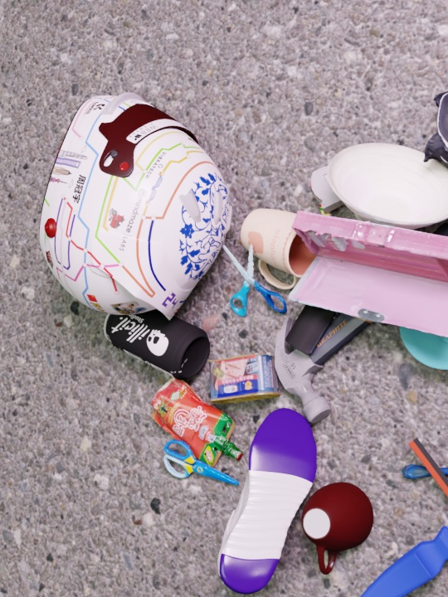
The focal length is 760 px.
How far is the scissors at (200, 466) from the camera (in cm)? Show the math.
Edge pixels: (171, 439), (235, 485)
Actual size across the line of sight ≈ 11.2 cm
Size in pixels = √((235 − 171)² + (485 − 439)²) = 79 px
Depth = focal length × actual size ÷ size in pixels = 760 × 11.2 ÷ 79 = 107.7 cm
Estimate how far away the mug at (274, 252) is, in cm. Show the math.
Edge pixels: (252, 210), (296, 282)
Actual size across the line of sight ≈ 11.8 cm
Size in pixels = √((296 − 252)² + (282 − 210)²) = 84 px
Depth = focal length × actual size ÷ size in pixels = 760 × 11.8 ÷ 84 = 106.8 cm
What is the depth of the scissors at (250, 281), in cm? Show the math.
Edge pixels: (223, 246), (285, 313)
Actual size across the line of sight ≈ 12.8 cm
Size in pixels = √((285 − 223)² + (313 − 246)²) = 91 px
Depth = focal length × actual size ÷ size in pixels = 760 × 12.8 ÷ 91 = 106.9 cm
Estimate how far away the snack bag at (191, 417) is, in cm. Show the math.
Edge pixels: (158, 390), (239, 459)
Actual size across the line of sight ≈ 15.3 cm
Size in pixels = √((239 − 158)² + (459 − 390)²) = 106 px
Depth = focal length × actual size ÷ size in pixels = 760 × 15.3 ÷ 106 = 109.7 cm
